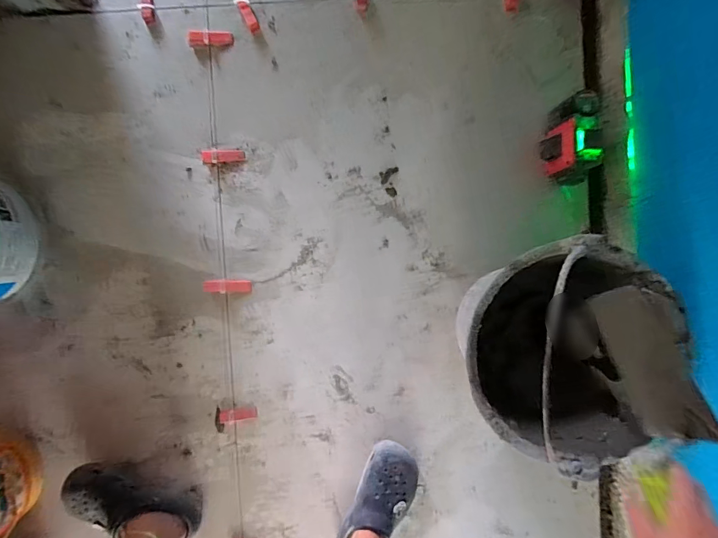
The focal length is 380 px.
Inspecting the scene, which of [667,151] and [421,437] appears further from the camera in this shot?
[421,437]

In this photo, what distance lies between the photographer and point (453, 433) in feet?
2.651

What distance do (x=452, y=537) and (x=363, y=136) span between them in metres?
0.851

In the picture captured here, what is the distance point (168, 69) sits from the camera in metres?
0.764

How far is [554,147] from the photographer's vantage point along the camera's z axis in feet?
2.307

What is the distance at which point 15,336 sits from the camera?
0.781 meters

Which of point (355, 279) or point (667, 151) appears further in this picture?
point (355, 279)

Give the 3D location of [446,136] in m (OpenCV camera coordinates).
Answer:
(0.177, -0.268, 0.777)

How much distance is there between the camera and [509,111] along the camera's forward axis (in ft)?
2.580

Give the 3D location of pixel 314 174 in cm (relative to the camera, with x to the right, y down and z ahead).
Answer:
(-8.9, -19.0, 77.5)

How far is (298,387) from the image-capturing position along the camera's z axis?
78.6 cm

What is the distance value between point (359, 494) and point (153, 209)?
71.2 centimetres

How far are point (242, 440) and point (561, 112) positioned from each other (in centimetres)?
89.4

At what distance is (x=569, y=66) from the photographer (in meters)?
0.757

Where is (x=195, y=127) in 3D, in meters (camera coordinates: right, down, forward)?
(-0.326, -0.283, 0.766)

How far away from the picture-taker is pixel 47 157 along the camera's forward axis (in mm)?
751

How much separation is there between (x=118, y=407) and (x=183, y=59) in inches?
28.21

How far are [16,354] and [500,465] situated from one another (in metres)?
1.032

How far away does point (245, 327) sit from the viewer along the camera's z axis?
791mm

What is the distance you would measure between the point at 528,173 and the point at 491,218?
0.125m
